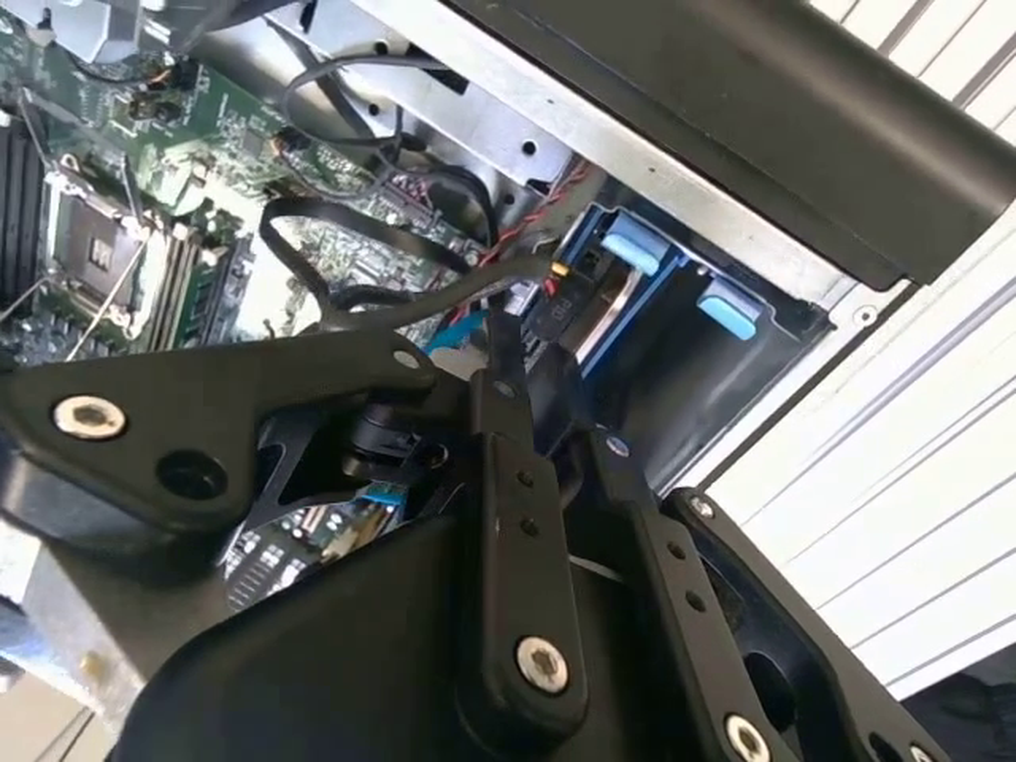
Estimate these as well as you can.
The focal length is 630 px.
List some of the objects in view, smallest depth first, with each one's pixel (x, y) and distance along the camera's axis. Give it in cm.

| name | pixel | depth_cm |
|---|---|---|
| black cable | [332, 65] | 21.9 |
| black cable | [461, 180] | 30.2 |
| black cable | [329, 86] | 31.3 |
| black cable | [373, 184] | 31.4 |
| green motherboard | [199, 150] | 34.0 |

